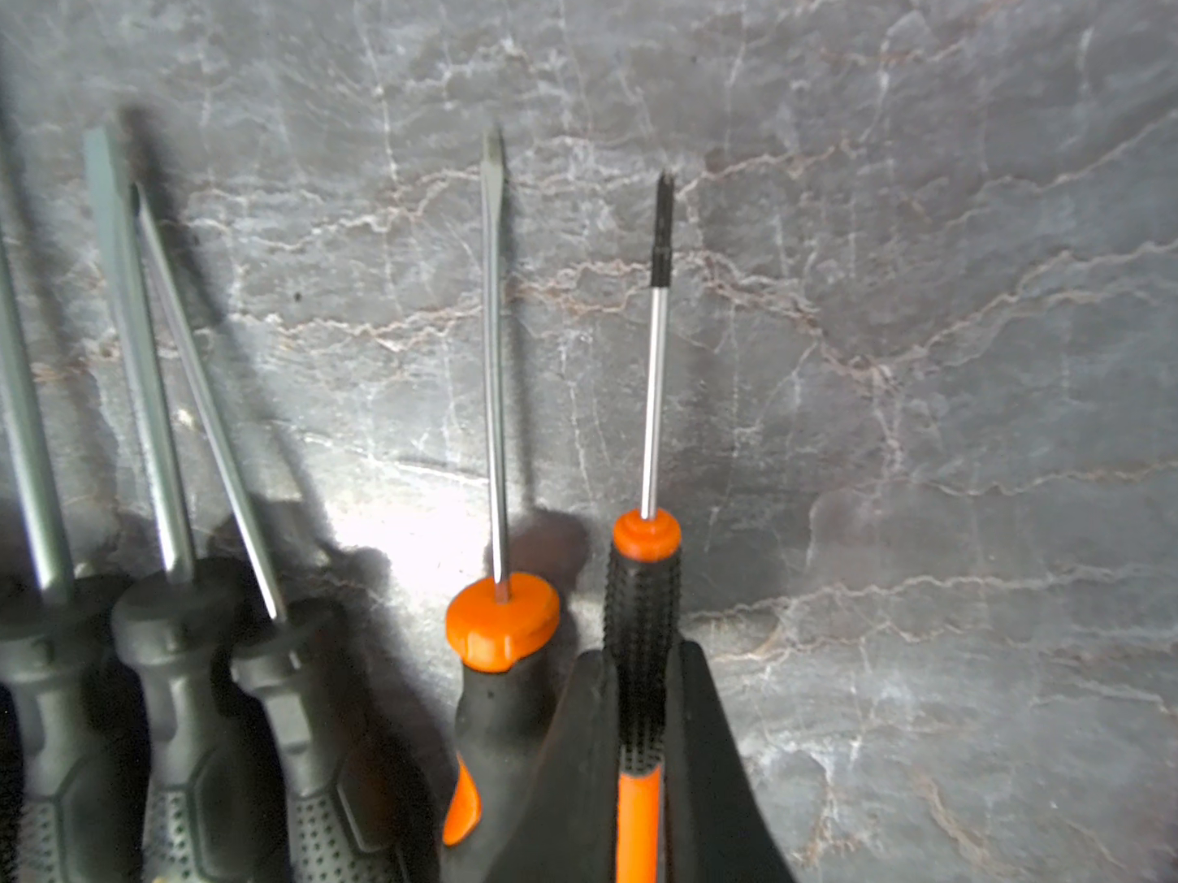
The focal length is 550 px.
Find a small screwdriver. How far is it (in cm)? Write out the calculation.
Position in the image: (643, 556)
Edges: (614, 526), (679, 529)
Size in pixels = √((679 − 614)² + (529 − 526)²) = 65 px
True size ≈ 1.0 cm
Distance = focal length × true size / size in pixels = 550 × 1.0 / 65 = 8.5 cm
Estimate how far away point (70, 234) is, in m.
0.099
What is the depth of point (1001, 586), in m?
0.098
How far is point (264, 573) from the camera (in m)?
0.102
